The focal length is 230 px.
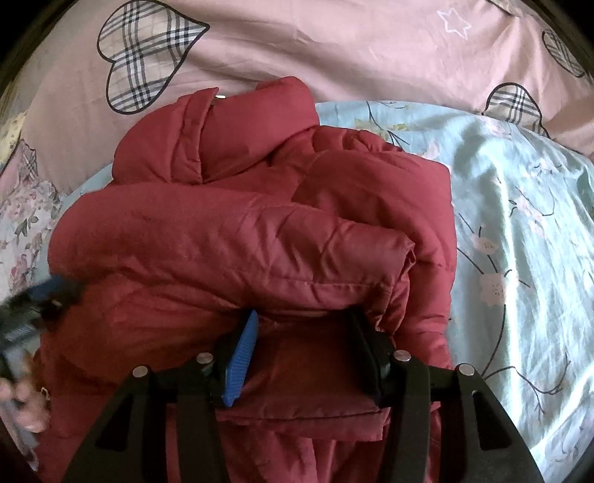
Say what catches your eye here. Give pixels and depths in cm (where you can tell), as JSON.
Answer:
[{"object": "collar", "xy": [230, 130], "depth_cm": 17.3}, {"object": "blue floral sheet", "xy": [520, 260]}, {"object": "floral pillow", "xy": [22, 208]}]

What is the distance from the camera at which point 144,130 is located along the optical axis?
0.19m

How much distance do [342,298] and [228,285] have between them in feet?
0.17

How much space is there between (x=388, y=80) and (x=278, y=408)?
32.9 cm

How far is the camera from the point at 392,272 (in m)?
0.09

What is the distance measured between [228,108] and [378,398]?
23.3 centimetres

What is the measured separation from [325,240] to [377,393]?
0.06 metres

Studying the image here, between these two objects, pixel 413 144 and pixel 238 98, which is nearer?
pixel 238 98

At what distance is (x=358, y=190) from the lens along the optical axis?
11.1 cm

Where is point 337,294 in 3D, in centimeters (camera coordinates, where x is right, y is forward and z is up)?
(1.6, 9.7, -1.7)

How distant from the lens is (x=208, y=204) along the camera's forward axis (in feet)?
0.36

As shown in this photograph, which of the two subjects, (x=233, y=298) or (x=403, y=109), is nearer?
(x=233, y=298)

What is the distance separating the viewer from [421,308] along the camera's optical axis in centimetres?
9.8

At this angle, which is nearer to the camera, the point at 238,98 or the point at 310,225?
the point at 310,225

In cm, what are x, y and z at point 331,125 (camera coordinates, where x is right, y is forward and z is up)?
(3.4, 22.6, 14.5)

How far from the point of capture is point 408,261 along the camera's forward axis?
94mm

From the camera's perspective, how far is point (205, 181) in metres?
0.19

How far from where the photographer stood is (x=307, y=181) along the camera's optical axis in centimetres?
12.6
